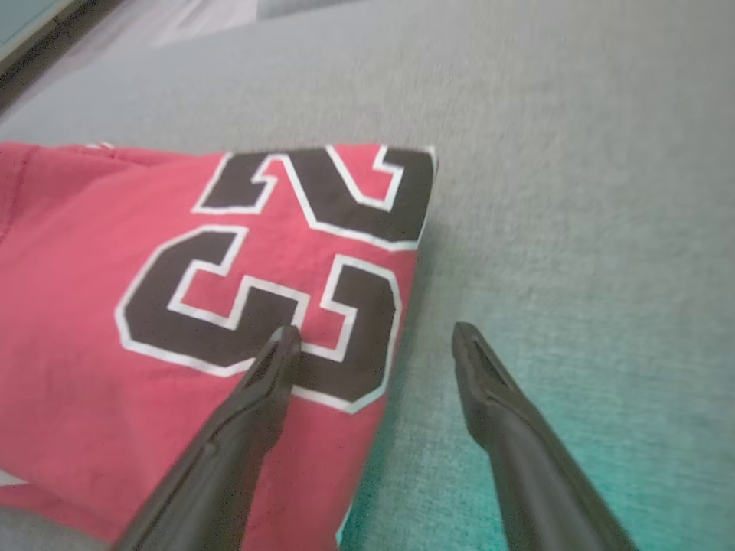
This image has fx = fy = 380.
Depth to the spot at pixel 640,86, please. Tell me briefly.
The depth of the spot at pixel 640,86 is 15.3 centimetres.
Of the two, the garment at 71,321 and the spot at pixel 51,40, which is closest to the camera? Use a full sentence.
Of the garment at 71,321 and the spot at pixel 51,40, the one in front from the camera's view is the garment at 71,321.
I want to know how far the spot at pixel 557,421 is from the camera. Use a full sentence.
The spot at pixel 557,421 has a depth from the camera of 10.0 centimetres.
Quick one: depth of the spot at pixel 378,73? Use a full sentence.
Measured from the camera, the spot at pixel 378,73 is 21.1 centimetres away.
